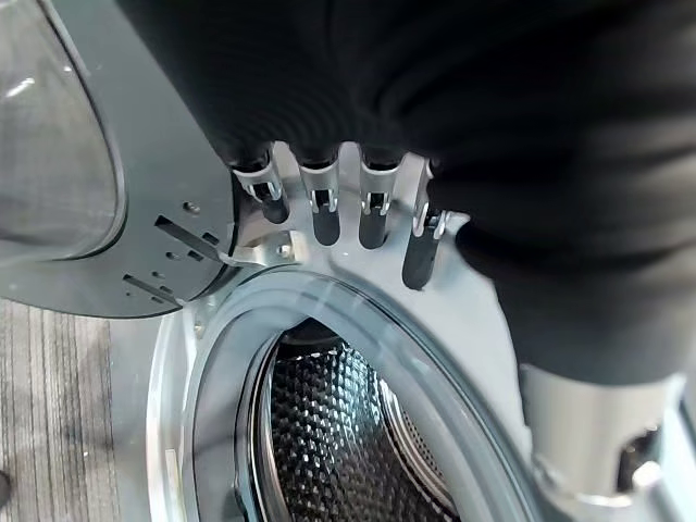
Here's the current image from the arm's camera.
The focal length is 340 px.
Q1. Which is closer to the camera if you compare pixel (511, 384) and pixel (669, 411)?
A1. pixel (669, 411)

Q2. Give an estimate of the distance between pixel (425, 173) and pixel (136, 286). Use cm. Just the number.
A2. 24.9

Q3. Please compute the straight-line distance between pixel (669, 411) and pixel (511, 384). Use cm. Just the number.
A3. 4.4

